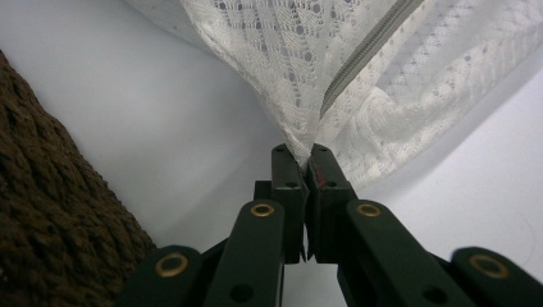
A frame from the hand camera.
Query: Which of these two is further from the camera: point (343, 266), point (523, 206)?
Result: Point (523, 206).
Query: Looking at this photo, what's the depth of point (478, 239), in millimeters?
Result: 120 mm.
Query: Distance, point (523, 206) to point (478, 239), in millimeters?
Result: 28 mm.
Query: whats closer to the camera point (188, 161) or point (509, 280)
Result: Point (509, 280).
